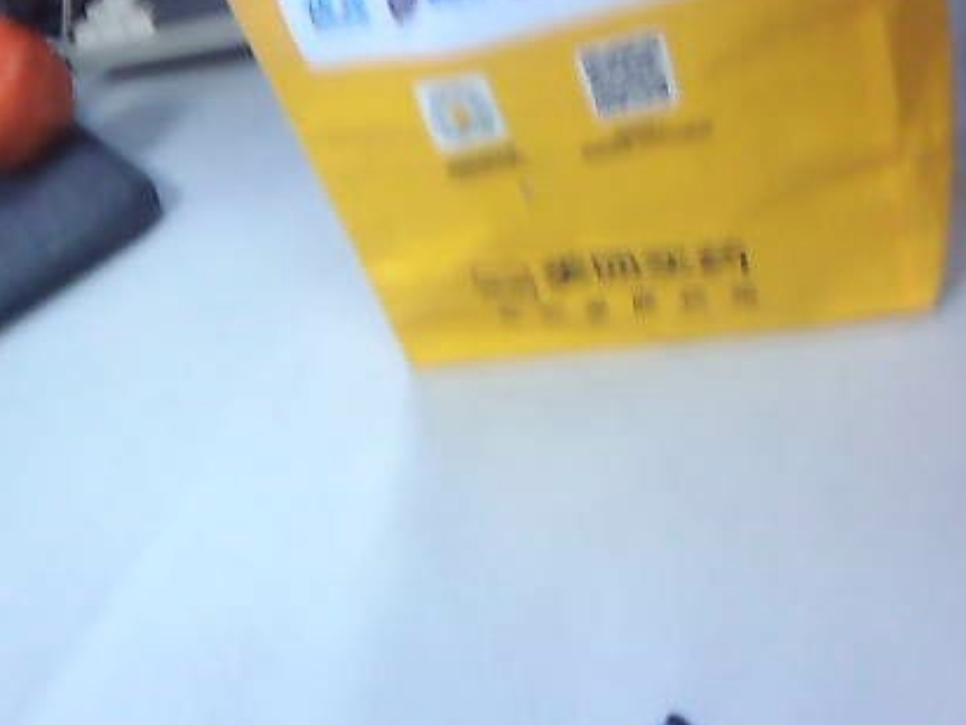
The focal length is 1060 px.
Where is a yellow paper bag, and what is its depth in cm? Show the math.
Pixel: (634, 209)
Edges: (261, 63), (950, 63)
Size in the image = 950 - 261 = 689 px
Physical size ~ 16.9 cm
Depth = focal length * physical size / size in the image = 1060 * 16.9 / 689 = 26.0 cm
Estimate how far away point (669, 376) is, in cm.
30.5
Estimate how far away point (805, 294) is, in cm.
28.7
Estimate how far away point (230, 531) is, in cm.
32.6
